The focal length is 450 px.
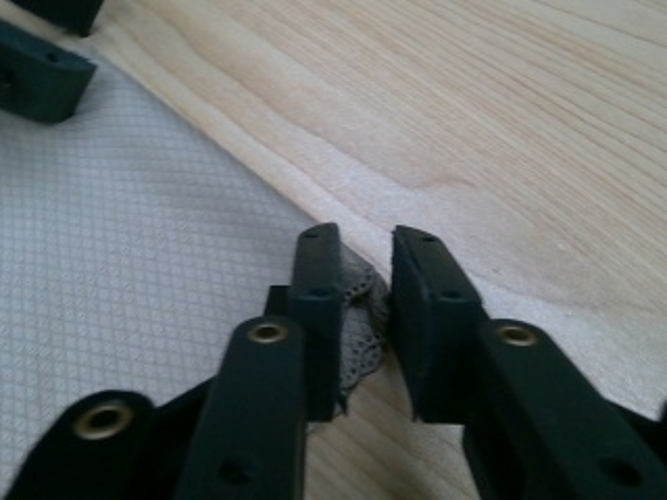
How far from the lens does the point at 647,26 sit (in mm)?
150

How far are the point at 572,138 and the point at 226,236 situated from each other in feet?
0.335

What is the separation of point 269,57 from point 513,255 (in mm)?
99

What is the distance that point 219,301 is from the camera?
9.8 cm

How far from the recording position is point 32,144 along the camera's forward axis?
0.440ft

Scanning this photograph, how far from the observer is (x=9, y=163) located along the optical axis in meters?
0.132

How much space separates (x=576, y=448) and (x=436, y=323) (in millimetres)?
27

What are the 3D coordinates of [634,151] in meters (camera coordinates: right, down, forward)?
(0.086, -0.028, 0.129)

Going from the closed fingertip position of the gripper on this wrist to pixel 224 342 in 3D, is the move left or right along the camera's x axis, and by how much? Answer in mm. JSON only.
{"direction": "left", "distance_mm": 30}

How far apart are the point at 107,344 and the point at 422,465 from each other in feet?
0.235

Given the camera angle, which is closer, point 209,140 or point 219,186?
point 219,186

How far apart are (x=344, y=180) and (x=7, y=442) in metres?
0.104

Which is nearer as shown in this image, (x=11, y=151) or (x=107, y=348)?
(x=107, y=348)

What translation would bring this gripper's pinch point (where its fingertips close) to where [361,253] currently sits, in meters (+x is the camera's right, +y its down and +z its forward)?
(0.000, -0.006, 0.003)

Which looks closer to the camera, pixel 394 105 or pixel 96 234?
pixel 96 234

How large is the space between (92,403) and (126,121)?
101mm

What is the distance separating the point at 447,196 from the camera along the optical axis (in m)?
0.125

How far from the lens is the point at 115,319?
0.097 metres

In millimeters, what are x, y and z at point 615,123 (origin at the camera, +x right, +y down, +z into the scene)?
(83, -37, 133)

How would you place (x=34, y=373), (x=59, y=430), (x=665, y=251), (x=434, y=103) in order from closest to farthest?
(x=59, y=430) → (x=34, y=373) → (x=665, y=251) → (x=434, y=103)

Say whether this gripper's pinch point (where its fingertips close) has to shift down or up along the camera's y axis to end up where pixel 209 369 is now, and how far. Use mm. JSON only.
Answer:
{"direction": "down", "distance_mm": 18}

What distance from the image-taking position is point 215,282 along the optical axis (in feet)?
0.327

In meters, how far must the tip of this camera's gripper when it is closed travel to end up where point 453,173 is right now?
0.041

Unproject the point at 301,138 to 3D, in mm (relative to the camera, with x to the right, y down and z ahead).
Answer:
(-10, -33, 135)

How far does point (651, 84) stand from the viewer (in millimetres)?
139

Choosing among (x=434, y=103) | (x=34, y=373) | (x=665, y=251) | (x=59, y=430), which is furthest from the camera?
(x=434, y=103)

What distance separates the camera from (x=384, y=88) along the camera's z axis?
142 mm
